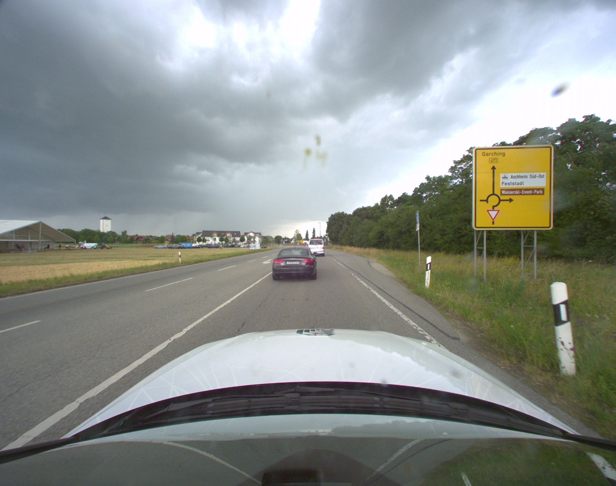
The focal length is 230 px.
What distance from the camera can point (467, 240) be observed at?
60.3 ft

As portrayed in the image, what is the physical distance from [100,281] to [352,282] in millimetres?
11313

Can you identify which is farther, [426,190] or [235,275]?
[426,190]

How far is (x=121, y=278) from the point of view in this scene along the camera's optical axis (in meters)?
11.2

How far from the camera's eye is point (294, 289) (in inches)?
296

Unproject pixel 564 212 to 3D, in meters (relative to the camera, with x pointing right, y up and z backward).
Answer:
(12.77, 1.47, -11.68)

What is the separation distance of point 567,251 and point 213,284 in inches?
683

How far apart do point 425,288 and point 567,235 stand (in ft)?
35.3

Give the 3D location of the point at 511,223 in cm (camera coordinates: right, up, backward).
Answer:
(699, 64, -811)

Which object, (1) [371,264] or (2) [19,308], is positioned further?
(1) [371,264]

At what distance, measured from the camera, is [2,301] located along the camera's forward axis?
6.76 metres

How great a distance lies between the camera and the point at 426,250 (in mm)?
23530

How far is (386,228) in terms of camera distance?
108 ft

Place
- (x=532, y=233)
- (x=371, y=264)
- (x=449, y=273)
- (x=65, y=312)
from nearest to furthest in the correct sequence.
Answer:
1. (x=65, y=312)
2. (x=449, y=273)
3. (x=532, y=233)
4. (x=371, y=264)

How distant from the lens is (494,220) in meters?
8.17

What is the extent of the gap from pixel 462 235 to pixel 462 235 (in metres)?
0.82

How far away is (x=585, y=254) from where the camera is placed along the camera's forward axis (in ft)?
36.1

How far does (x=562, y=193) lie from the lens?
36.1 ft

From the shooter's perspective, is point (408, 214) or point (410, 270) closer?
point (410, 270)

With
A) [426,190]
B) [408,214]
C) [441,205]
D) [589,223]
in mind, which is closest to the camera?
[589,223]

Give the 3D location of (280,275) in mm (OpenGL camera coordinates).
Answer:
(-1215, -1242, -8678)

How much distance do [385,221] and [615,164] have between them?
863 inches

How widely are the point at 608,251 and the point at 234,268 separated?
1882 cm
